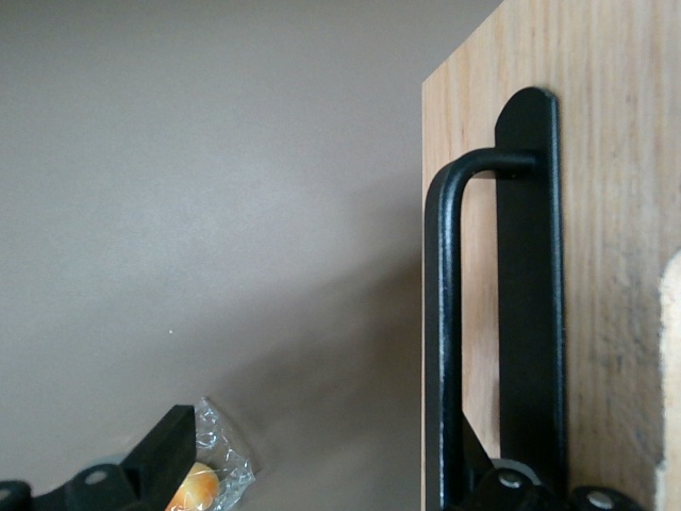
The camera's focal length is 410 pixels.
- Lateral offset, tool tip to the small plastic-wrapped bread roll at <197, 484>? (in centimeters) Round it.
- 10 cm to the left
- Wrist camera view: which way, up or down, to aim the gripper at the small plastic-wrapped bread roll at <197, 484>?
- Down
- how far forward along the gripper's pointing direction is the small plastic-wrapped bread roll at <197, 484> relative to the finger tips
(in centimeters) Round it.
- 14 cm
